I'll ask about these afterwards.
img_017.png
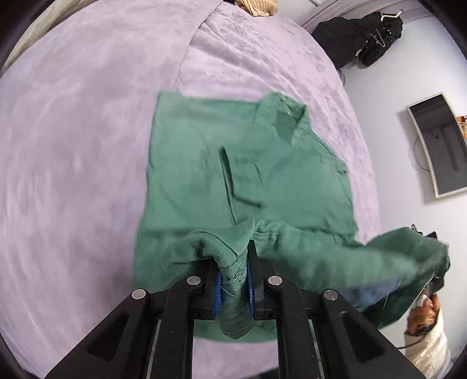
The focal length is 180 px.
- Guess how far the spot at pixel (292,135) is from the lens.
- 14.8 in
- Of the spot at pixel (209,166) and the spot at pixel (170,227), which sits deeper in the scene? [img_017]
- the spot at pixel (209,166)
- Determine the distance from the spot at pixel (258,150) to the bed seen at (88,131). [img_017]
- 11.5 in
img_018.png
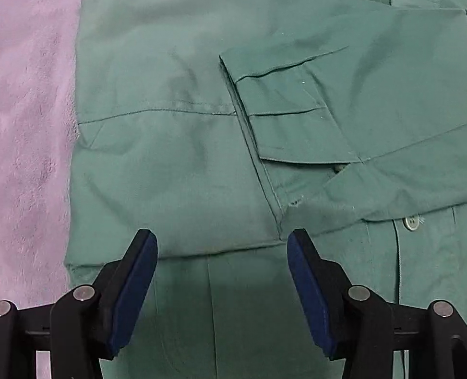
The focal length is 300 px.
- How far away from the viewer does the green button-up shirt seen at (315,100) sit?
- 7.6 in
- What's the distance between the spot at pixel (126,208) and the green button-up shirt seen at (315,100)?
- 5.7 in
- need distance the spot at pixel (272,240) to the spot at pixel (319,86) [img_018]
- 4.3 in
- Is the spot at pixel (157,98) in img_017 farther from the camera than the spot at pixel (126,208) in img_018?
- yes
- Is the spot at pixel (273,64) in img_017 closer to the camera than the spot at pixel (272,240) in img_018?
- no
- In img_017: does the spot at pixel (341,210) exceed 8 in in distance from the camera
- yes
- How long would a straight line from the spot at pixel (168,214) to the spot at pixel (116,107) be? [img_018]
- 3.4 in
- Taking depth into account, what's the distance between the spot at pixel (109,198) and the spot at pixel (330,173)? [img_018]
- 5.6 in
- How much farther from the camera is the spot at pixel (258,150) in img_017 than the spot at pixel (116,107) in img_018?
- 5.0 in
